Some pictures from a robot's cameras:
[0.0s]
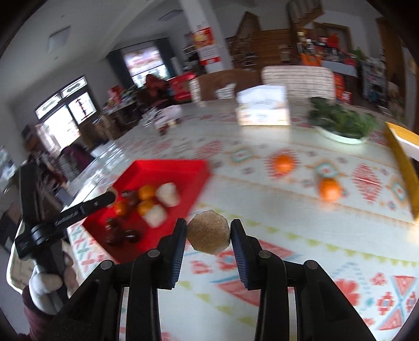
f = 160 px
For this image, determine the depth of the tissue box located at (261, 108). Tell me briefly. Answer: 375 mm.
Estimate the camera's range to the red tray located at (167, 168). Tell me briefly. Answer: About 367 mm.
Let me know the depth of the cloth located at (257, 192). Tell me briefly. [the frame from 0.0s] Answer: 255 mm or so.
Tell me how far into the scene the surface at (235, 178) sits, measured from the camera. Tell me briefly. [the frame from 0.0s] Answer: Somewhere near 295 mm.
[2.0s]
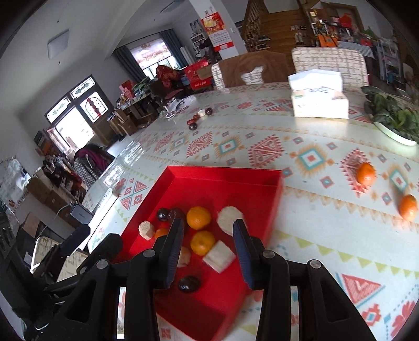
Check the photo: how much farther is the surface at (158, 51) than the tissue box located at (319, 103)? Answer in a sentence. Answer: I'd say 4413 mm.
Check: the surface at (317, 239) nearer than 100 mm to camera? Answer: no
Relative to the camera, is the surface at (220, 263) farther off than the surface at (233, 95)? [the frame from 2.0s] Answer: no
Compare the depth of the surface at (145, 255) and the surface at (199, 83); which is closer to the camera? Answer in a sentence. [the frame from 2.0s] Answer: That would be the surface at (145, 255).
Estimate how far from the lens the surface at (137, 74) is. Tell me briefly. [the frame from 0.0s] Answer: Estimated at 4759 mm.
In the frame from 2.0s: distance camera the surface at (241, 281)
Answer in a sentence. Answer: That's 161 mm.
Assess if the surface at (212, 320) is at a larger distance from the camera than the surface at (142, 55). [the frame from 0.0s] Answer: no
